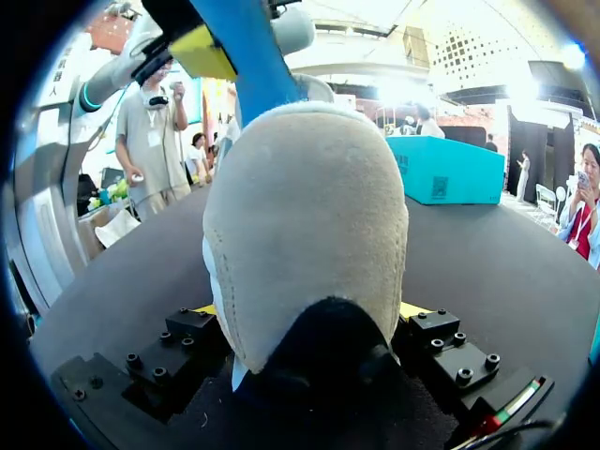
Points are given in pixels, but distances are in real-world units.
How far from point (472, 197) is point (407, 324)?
1.481 ft

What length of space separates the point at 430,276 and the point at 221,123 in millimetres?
5088

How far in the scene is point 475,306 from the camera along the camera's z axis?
0.113m

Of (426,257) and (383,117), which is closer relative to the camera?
(426,257)

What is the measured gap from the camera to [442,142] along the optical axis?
298 millimetres

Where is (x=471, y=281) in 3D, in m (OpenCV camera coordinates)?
(0.151, 0.049, 0.140)

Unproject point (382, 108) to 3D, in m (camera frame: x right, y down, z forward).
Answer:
(2.022, -3.618, 4.774)

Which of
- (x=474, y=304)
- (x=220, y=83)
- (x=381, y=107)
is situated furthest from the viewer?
(x=381, y=107)

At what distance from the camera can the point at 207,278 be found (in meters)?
0.171

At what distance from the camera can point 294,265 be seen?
0.054 m

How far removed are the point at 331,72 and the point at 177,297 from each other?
656.6 centimetres

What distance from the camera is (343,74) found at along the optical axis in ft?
14.828

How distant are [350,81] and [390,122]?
176.3 centimetres

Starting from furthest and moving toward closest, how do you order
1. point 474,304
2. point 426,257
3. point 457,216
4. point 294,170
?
point 457,216 > point 426,257 > point 474,304 > point 294,170

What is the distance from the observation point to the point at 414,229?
253 millimetres

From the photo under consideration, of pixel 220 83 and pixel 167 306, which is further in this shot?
pixel 220 83

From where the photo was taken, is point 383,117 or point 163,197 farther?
point 383,117

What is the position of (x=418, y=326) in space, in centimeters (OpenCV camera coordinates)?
(4.3, 3.9, 6.6)

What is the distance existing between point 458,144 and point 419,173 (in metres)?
0.117

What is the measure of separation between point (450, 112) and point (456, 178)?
648.5cm

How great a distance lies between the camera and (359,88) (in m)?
4.664

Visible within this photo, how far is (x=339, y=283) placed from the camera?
0.055m

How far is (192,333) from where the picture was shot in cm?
6.2
